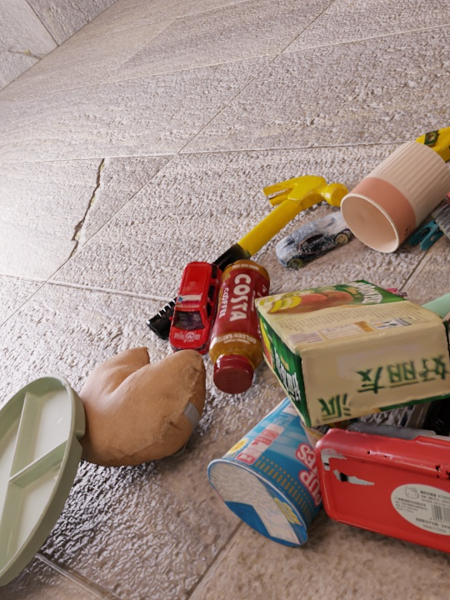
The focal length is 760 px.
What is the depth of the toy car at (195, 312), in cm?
88.6
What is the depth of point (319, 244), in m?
0.913
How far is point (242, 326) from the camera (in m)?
0.805
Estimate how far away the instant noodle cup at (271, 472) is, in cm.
63.5
